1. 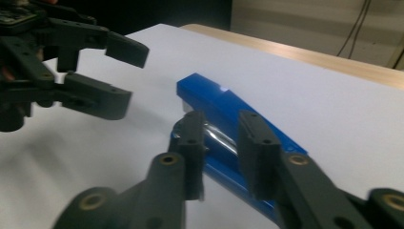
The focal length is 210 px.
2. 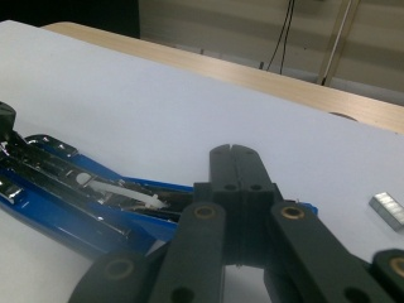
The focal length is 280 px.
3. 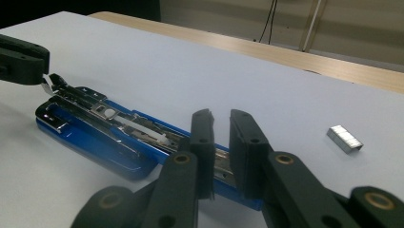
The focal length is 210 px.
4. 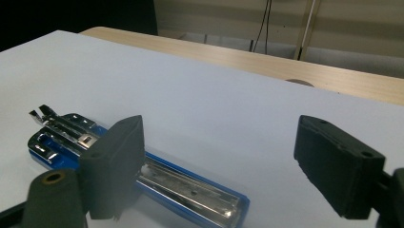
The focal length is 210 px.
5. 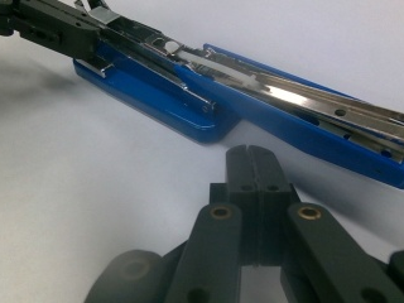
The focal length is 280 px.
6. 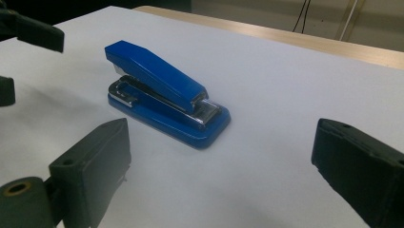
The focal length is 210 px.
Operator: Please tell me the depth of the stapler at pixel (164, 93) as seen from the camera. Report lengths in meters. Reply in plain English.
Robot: Measured from the camera, the stapler at pixel (164, 93) is 0.179 m away.
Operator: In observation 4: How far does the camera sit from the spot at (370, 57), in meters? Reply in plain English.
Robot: The spot at (370, 57) sits 1.193 m from the camera.
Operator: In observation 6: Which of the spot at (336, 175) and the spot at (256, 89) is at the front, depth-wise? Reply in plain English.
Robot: Of the spot at (336, 175) and the spot at (256, 89), nearest the camera position is the spot at (336, 175).
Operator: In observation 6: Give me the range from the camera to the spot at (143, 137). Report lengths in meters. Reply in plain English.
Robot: Seen from the camera, the spot at (143, 137) lies at a depth of 0.188 m.
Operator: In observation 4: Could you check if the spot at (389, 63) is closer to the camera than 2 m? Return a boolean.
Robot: True
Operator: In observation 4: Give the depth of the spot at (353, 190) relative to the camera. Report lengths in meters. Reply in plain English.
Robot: The camera is separated from the spot at (353, 190) by 0.066 m.
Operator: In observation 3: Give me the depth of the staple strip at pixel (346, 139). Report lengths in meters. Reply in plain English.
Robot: Relative to the camera, the staple strip at pixel (346, 139) sits at a depth of 0.168 m.
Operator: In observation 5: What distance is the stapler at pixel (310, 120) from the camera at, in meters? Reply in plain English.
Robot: The distance from the camera to the stapler at pixel (310, 120) comes out to 0.106 m.
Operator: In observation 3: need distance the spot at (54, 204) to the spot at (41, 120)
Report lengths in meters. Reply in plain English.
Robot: As the crow flies, the spot at (54, 204) to the spot at (41, 120) is 0.083 m.
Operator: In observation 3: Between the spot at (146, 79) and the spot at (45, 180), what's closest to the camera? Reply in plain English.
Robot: Of the spot at (45, 180) and the spot at (146, 79), the one nearer the lens is the spot at (45, 180).
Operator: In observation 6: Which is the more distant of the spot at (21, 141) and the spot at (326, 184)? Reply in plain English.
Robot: Given the spot at (21, 141) and the spot at (326, 184), the farther one from the lens is the spot at (21, 141).
